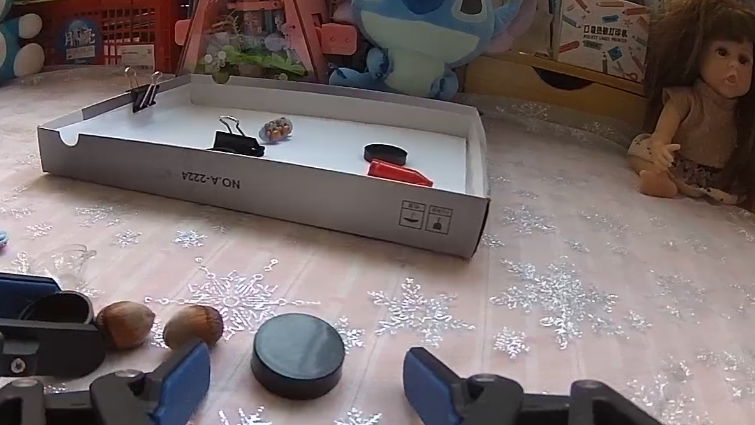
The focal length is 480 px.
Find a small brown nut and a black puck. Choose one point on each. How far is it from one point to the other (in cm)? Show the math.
Small brown nut: at (126, 322), depth ≈ 16.2 cm
Black puck: at (296, 351), depth ≈ 16.4 cm
Gap in the image plane ≈ 6.3 cm
Depth gap = 16.4 - 16.2 = 0.2 cm
Total distance = sqrt(gap in the image plane^2 + depth gap^2) = sqrt(6.3^2 + 0.2^2) = 6.3 cm
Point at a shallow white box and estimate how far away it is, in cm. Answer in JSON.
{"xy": [310, 178], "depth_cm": 24.8}
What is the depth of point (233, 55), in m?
0.502
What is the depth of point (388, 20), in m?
0.428
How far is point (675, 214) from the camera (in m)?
0.319
